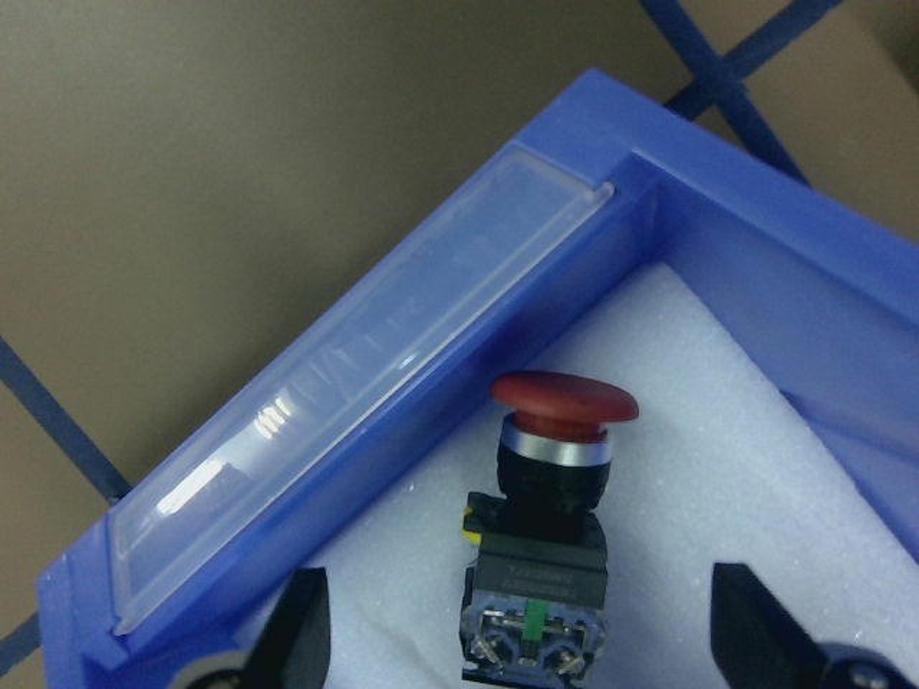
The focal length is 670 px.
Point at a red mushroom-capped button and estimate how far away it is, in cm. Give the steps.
Pixel: (566, 408)
Edge pixels: (493, 395), (633, 419)
Size in the image = √((633 − 493)² + (419 − 395)²) = 142 px
Real size ≈ 3.6 cm
Distance = focal length × real size / size in the image = 670 × 3.6 / 142 = 17.0 cm
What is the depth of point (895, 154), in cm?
21.9
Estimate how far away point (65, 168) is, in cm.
21.8
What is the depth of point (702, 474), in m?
0.208
